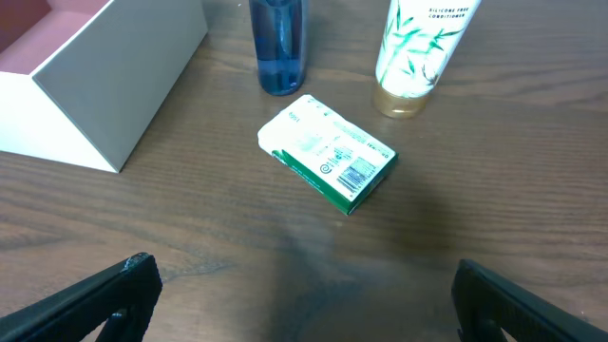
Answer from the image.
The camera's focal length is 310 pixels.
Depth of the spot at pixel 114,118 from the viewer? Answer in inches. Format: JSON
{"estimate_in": 8.5}
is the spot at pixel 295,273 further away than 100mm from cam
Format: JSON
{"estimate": true}
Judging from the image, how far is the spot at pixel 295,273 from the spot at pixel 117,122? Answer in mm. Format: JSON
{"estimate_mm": 165}
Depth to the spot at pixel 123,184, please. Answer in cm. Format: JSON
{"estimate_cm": 22.9}
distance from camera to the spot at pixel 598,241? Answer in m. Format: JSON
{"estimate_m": 0.209}
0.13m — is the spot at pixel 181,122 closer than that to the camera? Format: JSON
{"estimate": false}
